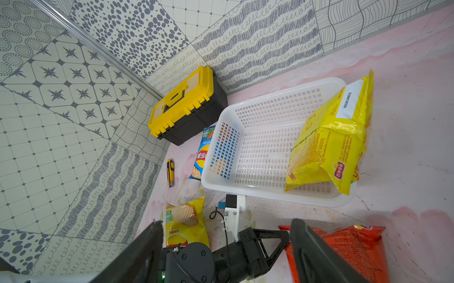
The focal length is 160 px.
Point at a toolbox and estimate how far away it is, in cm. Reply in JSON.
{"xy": [191, 107], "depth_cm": 62.4}
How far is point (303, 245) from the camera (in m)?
0.075
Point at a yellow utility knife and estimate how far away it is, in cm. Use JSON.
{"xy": [171, 166], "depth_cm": 75.6}
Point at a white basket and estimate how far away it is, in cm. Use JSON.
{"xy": [259, 125], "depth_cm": 53.5}
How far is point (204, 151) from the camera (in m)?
0.556
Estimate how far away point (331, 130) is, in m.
0.237
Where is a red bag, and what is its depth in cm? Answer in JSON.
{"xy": [357, 241], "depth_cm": 25.2}
